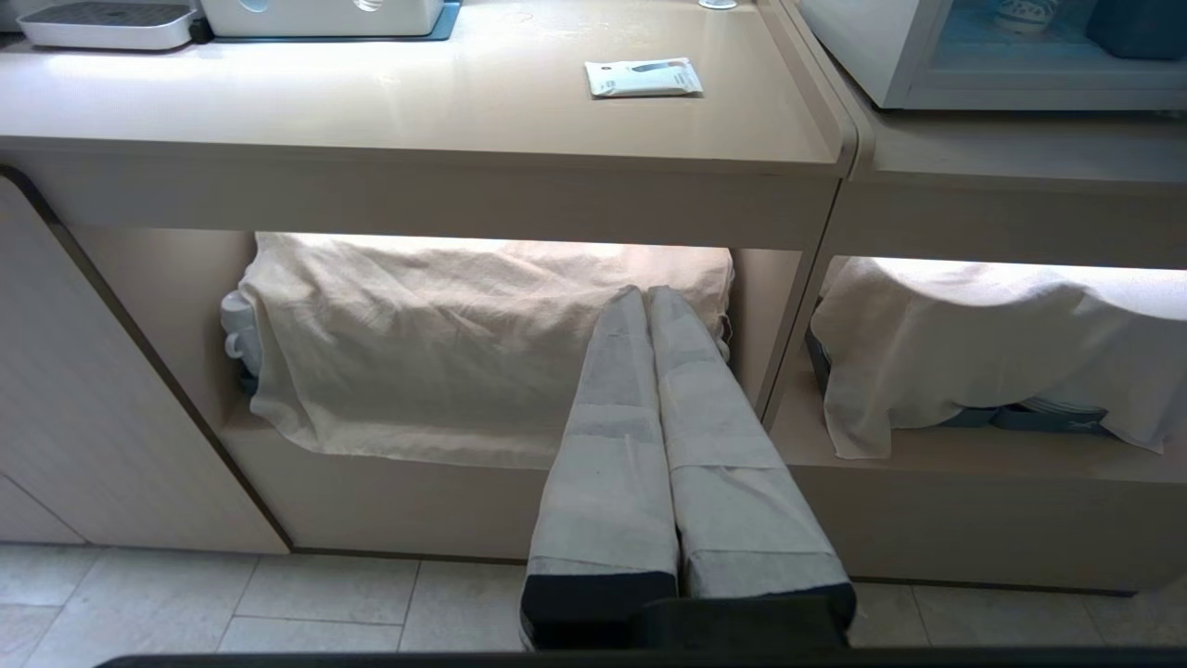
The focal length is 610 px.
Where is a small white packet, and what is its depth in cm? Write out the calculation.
Position in the image: (632, 77)
Edges: (589, 81), (696, 75)
Apparent size = √((696 - 589)² + (81 - 75)²) = 107 px
Actual size ≈ 12.1 cm
Distance from the camera = focal length × actual size / apparent size = 610 × 12.1 / 107 = 69.0 cm
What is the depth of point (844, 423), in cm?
93.8
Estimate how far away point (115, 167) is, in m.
0.601
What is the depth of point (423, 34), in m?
0.784
